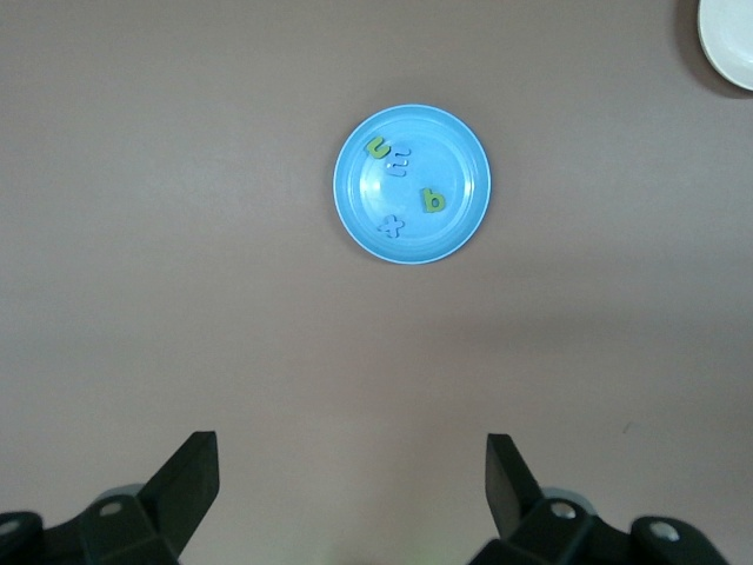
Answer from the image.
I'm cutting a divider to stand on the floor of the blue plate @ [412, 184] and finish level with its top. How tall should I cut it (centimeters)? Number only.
2.0
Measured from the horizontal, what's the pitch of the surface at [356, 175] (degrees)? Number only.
20
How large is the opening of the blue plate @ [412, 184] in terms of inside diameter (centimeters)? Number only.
18.7
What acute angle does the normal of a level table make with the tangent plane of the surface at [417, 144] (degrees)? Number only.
86
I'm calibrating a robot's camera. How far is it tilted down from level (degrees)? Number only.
81
